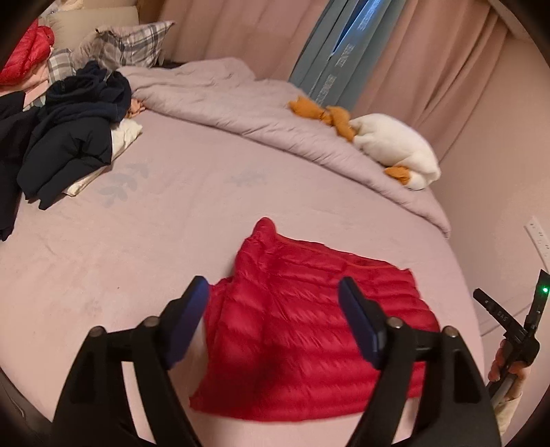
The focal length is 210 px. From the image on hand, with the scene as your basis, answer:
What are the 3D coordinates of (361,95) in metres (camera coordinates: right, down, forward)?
(0.554, -0.834, 1.088)

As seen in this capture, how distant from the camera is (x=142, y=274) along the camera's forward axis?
25.7 centimetres

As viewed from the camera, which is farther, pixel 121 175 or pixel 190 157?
pixel 190 157

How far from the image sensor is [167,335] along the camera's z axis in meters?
0.06

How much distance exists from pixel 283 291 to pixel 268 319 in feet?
0.14

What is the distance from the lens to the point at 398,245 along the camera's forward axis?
0.56 m

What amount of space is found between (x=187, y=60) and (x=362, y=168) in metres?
1.25

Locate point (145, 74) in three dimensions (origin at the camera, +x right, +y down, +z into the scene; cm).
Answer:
(-48.5, -56.9, 52.4)

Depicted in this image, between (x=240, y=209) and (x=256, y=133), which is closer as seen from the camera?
(x=240, y=209)

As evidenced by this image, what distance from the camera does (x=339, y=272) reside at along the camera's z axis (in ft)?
0.97

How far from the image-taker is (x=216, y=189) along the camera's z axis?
16.92 inches

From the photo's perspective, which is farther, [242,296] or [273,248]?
[273,248]

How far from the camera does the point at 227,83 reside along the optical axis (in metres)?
0.83

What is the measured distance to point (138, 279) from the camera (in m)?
0.25

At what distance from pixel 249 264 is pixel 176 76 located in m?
0.91

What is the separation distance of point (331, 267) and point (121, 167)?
18.47 inches

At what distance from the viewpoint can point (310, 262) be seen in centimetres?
29.3
